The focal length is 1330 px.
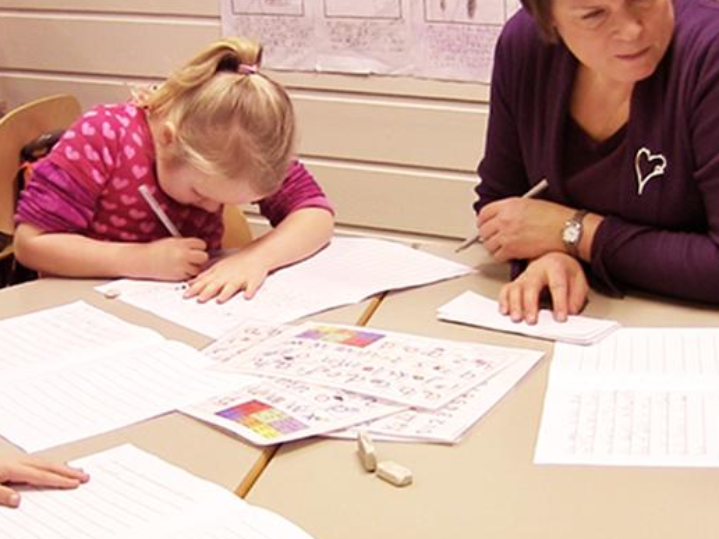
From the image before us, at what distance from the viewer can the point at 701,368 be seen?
1678 millimetres

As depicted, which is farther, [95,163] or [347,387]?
[95,163]

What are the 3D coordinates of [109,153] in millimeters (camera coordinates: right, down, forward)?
(-413, -191, 2181)

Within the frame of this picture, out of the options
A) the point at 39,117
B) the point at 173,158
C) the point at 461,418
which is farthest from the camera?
the point at 39,117

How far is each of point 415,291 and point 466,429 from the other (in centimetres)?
51

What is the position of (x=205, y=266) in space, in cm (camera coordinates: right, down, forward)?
(-25, 0, 214)

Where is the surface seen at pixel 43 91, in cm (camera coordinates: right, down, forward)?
(-87, -49, 362)

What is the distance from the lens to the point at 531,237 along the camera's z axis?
2016mm

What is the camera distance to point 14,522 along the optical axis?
1.36 m

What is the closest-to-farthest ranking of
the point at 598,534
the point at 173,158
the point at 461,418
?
the point at 598,534 < the point at 461,418 < the point at 173,158

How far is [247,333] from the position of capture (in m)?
1.85

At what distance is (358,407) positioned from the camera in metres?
1.59

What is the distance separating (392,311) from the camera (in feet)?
6.35

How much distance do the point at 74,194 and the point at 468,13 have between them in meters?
1.12

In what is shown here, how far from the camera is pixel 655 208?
1976 mm

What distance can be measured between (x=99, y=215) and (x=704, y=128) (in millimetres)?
976

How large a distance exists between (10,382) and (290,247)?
1.94 feet

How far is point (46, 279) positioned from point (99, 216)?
0.45ft

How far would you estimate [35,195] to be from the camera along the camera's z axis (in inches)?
86.1

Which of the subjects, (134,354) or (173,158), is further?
(173,158)

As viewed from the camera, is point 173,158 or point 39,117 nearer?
point 173,158

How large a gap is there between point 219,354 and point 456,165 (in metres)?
1.39

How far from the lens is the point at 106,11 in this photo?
3.42m
